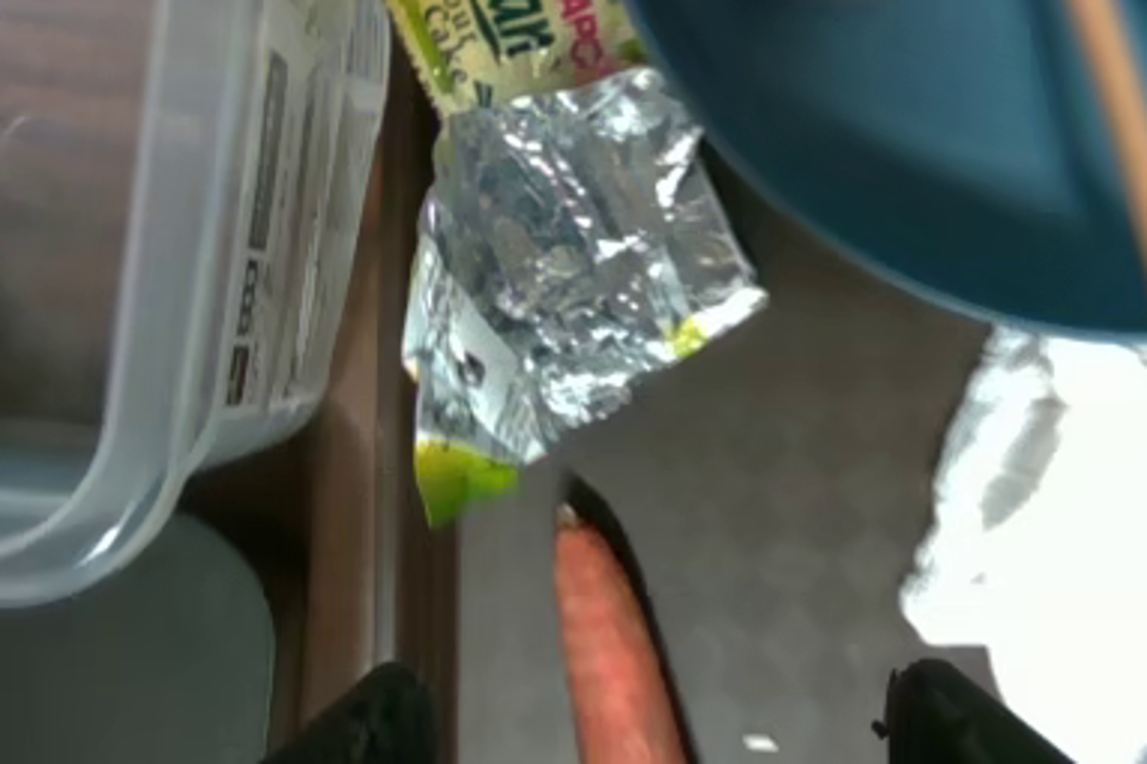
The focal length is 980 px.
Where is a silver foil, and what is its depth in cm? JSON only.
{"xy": [582, 277], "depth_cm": 20.7}
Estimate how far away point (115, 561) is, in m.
0.11
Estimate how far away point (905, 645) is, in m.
0.22
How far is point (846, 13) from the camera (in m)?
0.21
